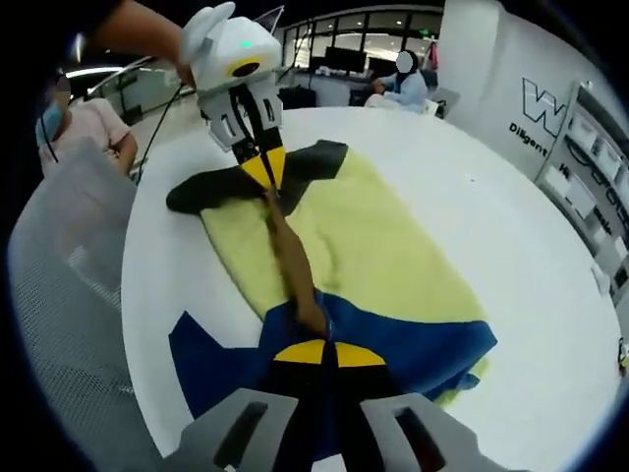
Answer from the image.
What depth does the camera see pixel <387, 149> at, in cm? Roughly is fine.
36 centimeters
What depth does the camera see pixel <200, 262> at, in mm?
169 millimeters
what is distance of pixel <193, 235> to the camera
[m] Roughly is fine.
0.19 meters
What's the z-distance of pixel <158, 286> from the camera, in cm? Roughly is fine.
15 centimeters
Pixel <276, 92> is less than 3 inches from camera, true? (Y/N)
N
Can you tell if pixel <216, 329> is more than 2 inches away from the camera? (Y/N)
Y
